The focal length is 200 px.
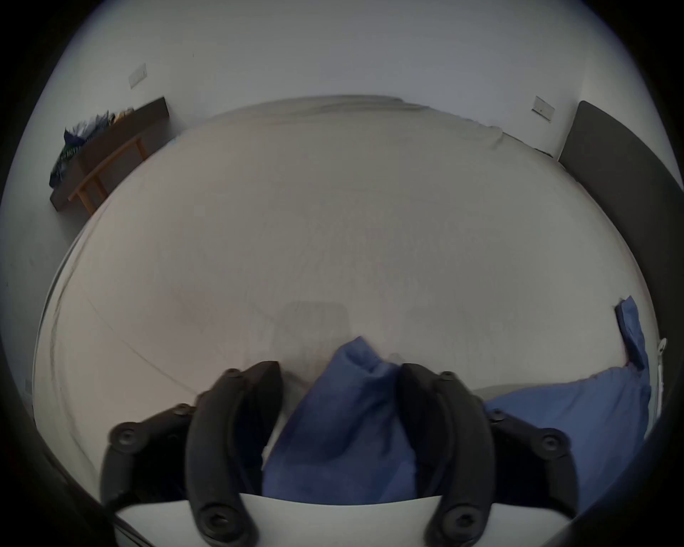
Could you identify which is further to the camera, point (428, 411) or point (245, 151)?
point (245, 151)

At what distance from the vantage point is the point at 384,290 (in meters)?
0.139

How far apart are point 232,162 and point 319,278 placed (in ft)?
0.920

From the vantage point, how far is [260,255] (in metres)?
0.156

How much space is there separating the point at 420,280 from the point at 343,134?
33.0 centimetres

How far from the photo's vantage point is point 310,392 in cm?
10.1

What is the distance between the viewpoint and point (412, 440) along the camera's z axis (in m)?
0.071

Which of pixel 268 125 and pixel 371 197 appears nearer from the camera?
pixel 371 197

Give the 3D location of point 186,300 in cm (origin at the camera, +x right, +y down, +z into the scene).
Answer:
(-12.6, 2.1, 13.2)

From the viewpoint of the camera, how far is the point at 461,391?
6.6cm

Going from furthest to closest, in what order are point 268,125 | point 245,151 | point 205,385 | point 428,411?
point 268,125, point 245,151, point 205,385, point 428,411

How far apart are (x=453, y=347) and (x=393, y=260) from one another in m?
0.078

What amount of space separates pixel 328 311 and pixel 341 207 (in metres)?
0.108

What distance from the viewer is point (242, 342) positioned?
0.117m

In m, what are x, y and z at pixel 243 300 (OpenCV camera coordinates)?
(-0.071, 0.018, 0.134)

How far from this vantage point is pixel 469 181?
9.38 inches

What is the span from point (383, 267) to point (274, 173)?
19.2cm

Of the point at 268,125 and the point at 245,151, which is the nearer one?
the point at 245,151

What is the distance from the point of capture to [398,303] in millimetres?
133

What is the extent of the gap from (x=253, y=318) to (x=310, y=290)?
0.143 feet

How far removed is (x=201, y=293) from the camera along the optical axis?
0.136 m

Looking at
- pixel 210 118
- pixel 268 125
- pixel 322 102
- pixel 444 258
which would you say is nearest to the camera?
pixel 444 258

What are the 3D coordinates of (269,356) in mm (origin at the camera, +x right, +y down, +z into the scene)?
(-44, 50, 113)
